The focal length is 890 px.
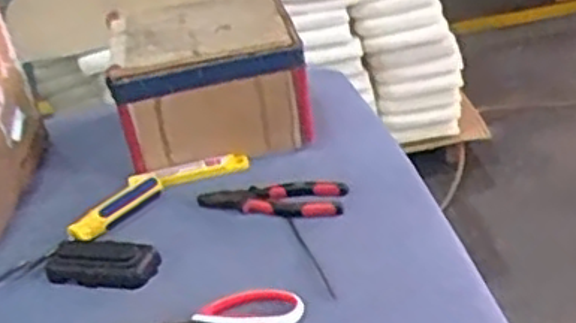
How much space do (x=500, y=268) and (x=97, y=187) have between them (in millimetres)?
1199

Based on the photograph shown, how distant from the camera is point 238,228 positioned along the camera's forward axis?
2.944ft

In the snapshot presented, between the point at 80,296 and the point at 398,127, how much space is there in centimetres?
140.5

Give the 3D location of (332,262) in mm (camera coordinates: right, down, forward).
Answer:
(42, 96, 836)

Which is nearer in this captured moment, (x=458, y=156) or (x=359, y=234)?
(x=359, y=234)

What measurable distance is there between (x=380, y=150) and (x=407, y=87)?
119.5 cm

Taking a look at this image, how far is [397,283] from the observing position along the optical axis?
806 millimetres

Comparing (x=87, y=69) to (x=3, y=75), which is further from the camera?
(x=87, y=69)

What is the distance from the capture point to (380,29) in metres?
2.046

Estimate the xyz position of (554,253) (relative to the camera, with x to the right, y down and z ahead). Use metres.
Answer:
(0.608, 0.210, 2.012)

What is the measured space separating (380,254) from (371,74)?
130.7 cm

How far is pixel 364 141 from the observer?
0.997 meters

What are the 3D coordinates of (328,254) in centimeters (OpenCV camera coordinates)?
(3.9, 9.0, 85.1)

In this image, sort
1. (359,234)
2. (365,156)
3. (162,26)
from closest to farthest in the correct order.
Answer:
(359,234) → (365,156) → (162,26)

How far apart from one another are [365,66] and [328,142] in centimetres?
114.3

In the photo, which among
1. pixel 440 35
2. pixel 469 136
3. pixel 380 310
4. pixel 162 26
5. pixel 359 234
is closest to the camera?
pixel 380 310

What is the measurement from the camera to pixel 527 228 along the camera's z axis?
6.964 ft

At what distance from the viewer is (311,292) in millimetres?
787

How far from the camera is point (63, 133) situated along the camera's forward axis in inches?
43.29

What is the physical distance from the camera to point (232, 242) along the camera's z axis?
2.861 ft

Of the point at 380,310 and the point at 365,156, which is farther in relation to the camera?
the point at 365,156

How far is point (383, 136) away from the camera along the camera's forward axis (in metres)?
0.994

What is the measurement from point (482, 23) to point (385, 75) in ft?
2.717
